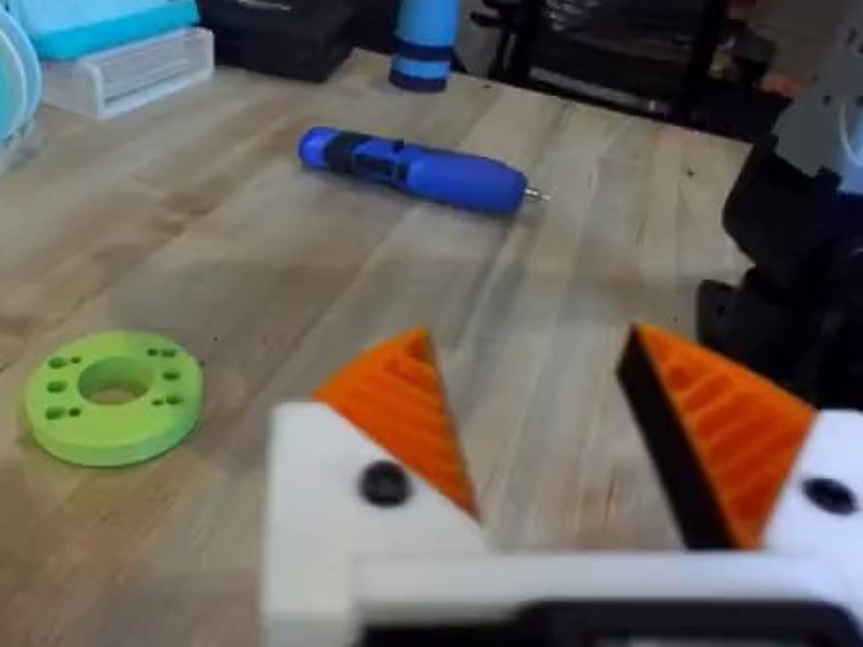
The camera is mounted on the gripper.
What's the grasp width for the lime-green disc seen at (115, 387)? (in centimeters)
8.8
